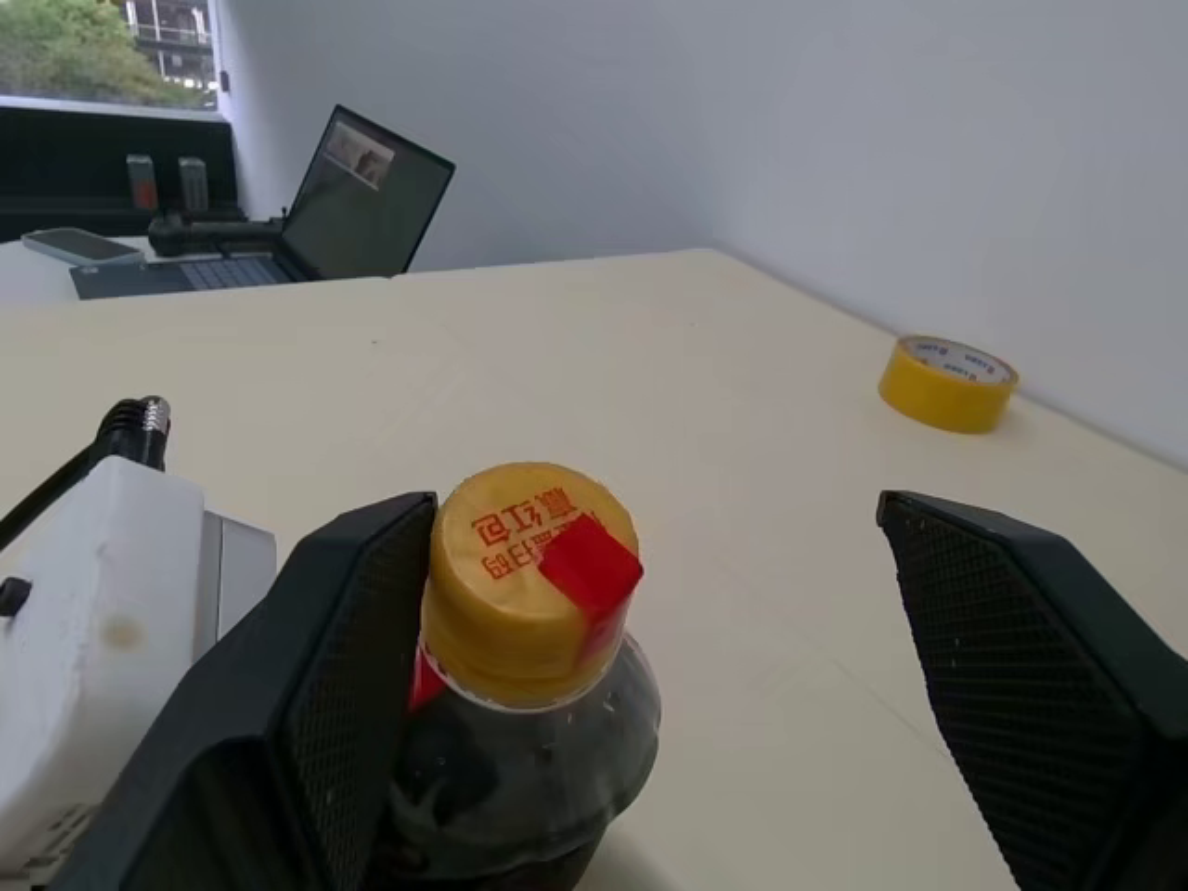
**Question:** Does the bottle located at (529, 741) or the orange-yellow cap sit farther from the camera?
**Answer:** the bottle

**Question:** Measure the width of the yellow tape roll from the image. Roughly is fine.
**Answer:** 3 inches

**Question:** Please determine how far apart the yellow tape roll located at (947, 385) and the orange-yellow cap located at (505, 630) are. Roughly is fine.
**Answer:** 19 inches

